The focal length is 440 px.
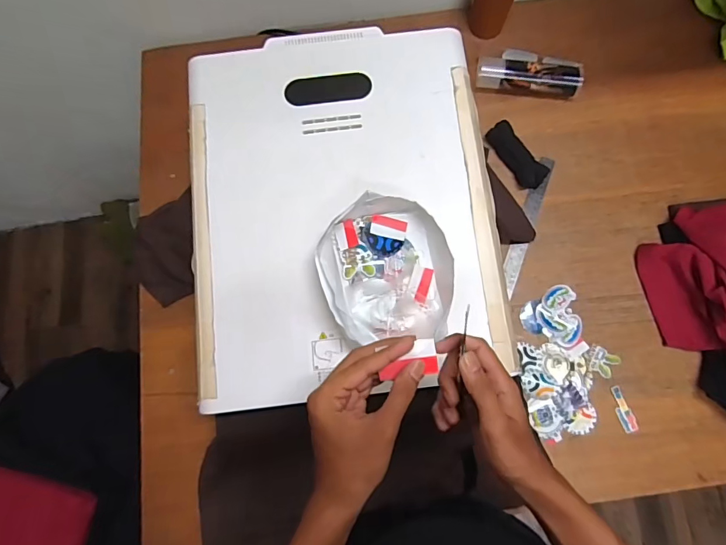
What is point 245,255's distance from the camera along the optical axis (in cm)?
58.8

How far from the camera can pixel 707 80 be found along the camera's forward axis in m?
0.780

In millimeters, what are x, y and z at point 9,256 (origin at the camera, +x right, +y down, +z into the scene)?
(-1280, -59, 1678)

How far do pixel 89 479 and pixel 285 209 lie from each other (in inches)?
27.30

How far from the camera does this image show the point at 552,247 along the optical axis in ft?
2.383

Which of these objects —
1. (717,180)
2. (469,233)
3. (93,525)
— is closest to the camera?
(469,233)

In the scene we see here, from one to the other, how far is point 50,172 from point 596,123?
177.2cm

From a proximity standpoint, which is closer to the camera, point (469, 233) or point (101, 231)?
point (469, 233)

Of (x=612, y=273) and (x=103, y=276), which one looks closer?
(x=612, y=273)

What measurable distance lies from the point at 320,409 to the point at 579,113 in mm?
708

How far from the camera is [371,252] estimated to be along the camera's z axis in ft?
1.838

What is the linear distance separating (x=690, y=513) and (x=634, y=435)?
3.414 feet

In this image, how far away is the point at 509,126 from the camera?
765 mm

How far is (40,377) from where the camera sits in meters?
0.891

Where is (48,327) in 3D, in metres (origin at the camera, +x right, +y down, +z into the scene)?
(-1.097, 0.193, 1.609)

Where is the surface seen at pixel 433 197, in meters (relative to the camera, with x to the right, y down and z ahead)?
(0.096, -0.101, 0.588)

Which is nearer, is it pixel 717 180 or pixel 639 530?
pixel 717 180

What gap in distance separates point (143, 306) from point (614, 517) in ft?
4.777

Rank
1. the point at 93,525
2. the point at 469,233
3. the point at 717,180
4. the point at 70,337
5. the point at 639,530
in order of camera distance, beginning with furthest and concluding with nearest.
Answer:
the point at 70,337 → the point at 639,530 → the point at 93,525 → the point at 717,180 → the point at 469,233

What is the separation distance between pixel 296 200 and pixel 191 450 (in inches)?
16.89

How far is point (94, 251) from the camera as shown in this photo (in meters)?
1.656

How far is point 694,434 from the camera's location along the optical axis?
26.06 inches

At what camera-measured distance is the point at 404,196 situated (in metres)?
0.593
